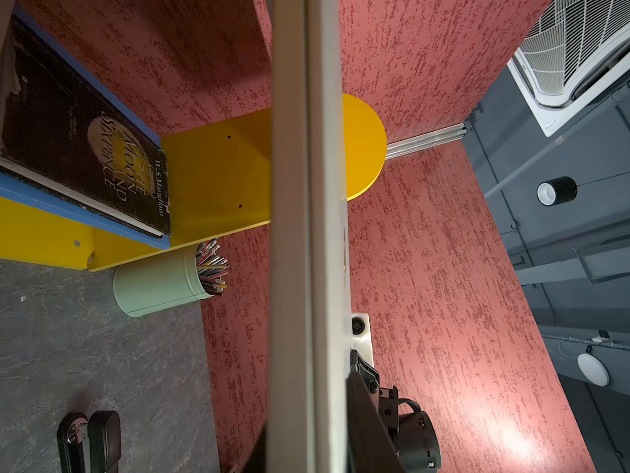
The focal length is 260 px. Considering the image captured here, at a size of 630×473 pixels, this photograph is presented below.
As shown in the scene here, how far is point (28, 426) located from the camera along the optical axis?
0.330 metres

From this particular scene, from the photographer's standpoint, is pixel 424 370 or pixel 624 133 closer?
pixel 424 370

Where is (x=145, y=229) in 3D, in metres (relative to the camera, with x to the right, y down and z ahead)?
(-0.241, -0.009, 0.387)

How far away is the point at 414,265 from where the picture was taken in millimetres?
818

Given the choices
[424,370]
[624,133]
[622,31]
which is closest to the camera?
[424,370]

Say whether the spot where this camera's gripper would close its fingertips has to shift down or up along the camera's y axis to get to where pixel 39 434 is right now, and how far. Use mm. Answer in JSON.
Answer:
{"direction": "down", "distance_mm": 178}

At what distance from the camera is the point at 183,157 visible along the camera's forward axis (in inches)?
18.84

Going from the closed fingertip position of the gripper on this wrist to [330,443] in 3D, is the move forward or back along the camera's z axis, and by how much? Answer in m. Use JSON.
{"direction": "back", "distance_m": 0.044}

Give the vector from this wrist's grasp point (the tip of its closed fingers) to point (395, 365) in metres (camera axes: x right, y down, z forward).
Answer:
(0.230, 0.300, 0.667)

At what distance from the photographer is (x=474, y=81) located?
66.6cm

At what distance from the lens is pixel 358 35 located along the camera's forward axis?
0.472 meters

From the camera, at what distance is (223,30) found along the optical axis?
41.7 cm

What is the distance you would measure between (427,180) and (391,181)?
4.57 inches

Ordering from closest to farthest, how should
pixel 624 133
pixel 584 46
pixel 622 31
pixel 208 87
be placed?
pixel 208 87 → pixel 622 31 → pixel 584 46 → pixel 624 133

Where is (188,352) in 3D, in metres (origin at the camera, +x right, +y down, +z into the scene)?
(-0.314, 0.272, 0.675)

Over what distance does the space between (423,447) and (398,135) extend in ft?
2.503

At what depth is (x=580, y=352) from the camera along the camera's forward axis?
2.297 m

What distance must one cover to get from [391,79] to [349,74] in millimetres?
109

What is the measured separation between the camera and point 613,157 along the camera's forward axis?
219.2cm

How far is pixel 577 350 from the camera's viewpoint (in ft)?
7.604

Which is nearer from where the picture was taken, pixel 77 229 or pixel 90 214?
pixel 90 214

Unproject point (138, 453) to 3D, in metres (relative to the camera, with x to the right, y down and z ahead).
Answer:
(-0.303, 0.349, 0.466)

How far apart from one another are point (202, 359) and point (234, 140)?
1.819ft

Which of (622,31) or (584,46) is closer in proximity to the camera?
(622,31)

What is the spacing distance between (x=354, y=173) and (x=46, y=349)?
0.498 metres

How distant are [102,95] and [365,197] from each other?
69.3cm

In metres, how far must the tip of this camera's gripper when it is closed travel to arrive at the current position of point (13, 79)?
0.351
